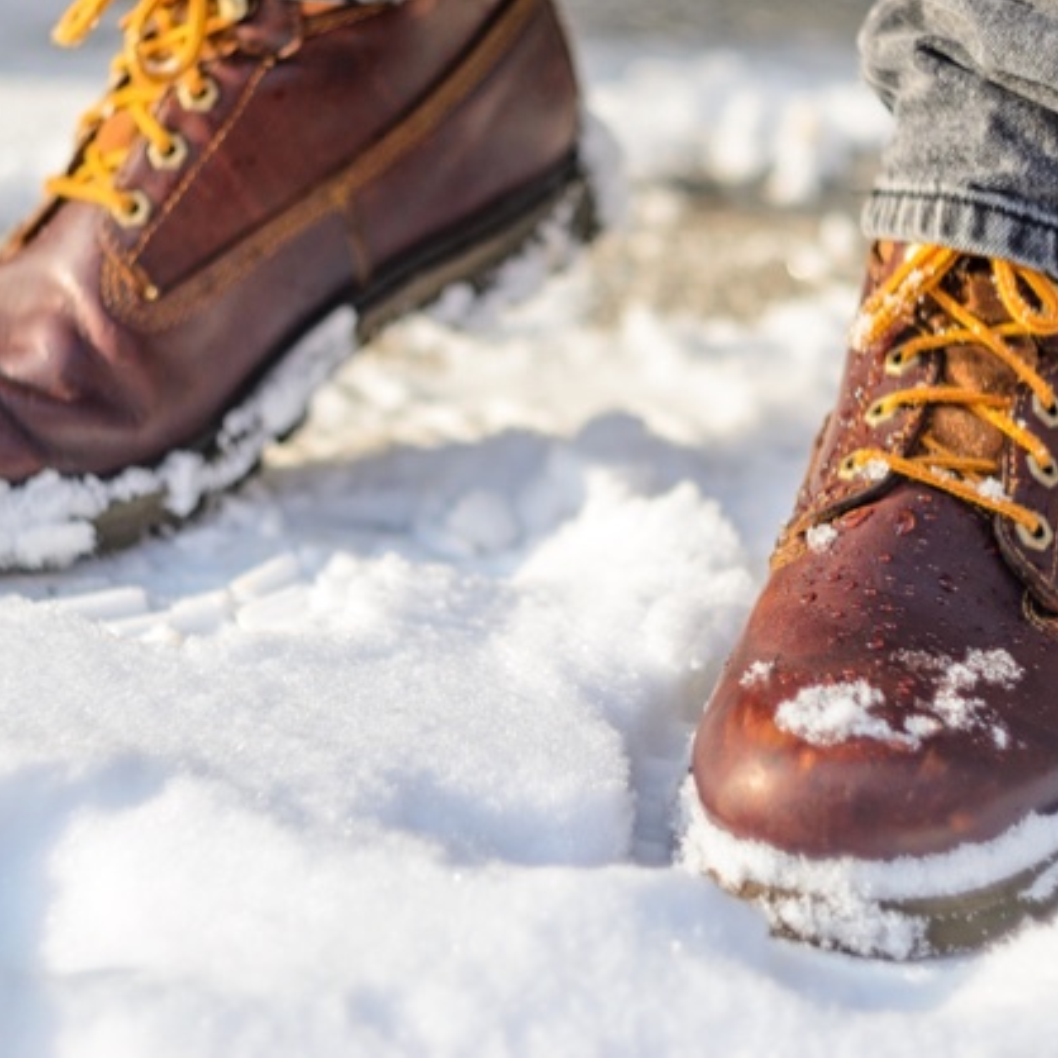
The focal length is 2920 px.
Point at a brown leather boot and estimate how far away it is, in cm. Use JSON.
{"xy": [203, 259], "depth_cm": 87.4}
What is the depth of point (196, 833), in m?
0.72
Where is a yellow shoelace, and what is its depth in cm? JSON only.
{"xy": [990, 408], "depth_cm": 78.9}
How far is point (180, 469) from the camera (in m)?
0.88
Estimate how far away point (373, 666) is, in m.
0.80
